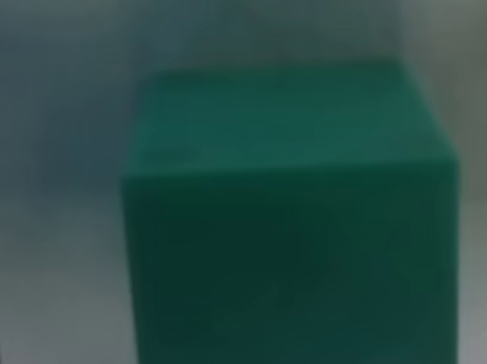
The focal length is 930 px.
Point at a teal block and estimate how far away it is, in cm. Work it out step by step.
Location: (291, 188)
Endpoints: (129, 250), (457, 250)
Size in pixels = 457 − 129 = 328 px
True size ≈ 4.0 cm
Distance = focal length × true size ÷ size in pixels = 930 × 4.0 ÷ 328 = 11.3 cm
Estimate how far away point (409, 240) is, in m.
0.113
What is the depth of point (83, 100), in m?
0.145
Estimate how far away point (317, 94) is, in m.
0.136
